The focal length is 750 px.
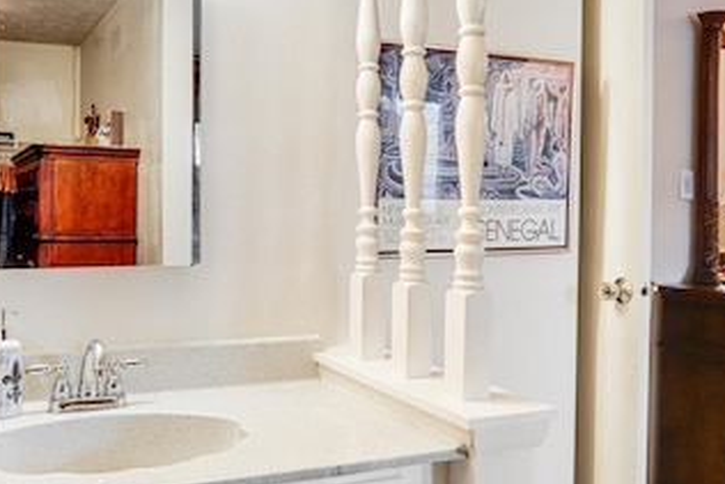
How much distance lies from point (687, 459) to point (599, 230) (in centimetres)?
144

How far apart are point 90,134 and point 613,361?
159 cm

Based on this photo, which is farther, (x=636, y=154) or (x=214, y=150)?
(x=636, y=154)

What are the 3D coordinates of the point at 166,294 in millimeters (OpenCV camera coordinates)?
(-460, 122, 1705)

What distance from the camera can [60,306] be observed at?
62.7 inches

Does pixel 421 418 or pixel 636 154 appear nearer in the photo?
pixel 421 418

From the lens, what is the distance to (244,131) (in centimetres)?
177

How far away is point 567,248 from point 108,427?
54.6 inches

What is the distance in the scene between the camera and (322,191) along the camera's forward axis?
186 cm

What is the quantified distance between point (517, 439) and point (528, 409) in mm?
56

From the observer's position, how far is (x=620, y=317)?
2.25 m

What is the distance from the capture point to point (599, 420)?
2.31m

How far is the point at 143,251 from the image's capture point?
1.65m

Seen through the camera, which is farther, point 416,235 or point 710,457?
point 710,457

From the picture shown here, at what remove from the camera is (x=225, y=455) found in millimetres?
1246

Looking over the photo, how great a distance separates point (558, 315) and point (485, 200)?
41 centimetres

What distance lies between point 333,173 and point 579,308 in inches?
38.3

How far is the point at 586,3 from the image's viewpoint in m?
2.34

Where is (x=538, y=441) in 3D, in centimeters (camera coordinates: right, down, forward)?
(30, 35, 137)

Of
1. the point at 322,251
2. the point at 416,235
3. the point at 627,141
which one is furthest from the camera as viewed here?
the point at 627,141

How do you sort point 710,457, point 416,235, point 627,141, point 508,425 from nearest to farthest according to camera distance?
point 508,425 < point 416,235 < point 627,141 < point 710,457

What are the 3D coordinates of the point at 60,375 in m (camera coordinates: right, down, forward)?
(-0.64, 0.28, 1.53)

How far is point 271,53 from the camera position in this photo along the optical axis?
1.79m
